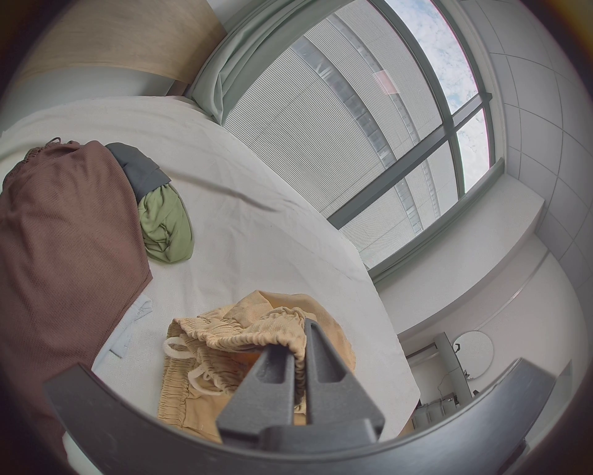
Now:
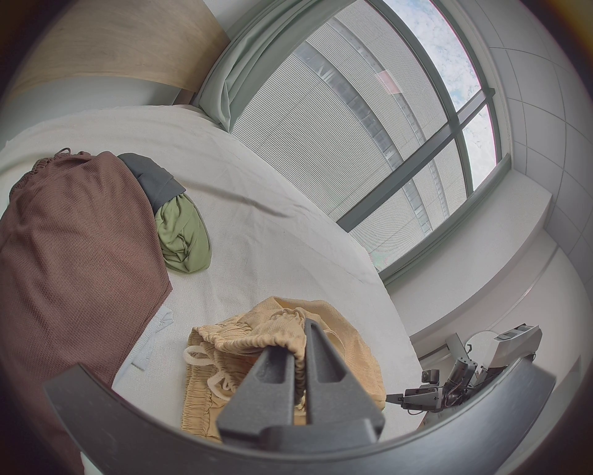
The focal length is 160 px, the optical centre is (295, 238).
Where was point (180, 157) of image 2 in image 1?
[168, 148]
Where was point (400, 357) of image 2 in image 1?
[387, 354]
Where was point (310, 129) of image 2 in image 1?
[303, 125]
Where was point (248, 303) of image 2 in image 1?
[230, 295]
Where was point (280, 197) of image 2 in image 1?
[269, 191]
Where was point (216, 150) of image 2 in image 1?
[207, 142]
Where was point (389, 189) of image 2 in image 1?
[380, 188]
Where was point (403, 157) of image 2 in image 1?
[397, 156]
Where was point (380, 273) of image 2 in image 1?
[369, 270]
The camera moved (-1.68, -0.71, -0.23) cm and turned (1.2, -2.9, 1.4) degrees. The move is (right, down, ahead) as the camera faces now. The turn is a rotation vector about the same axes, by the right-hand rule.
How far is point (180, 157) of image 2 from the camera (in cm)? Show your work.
Same point in image 1: (168, 148)
Lens distortion: too large to triangulate
Depth ≈ 36.2 cm
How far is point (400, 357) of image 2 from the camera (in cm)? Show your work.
Same point in image 1: (387, 354)
Lens distortion: too large to triangulate
Depth ≈ 54.7 cm
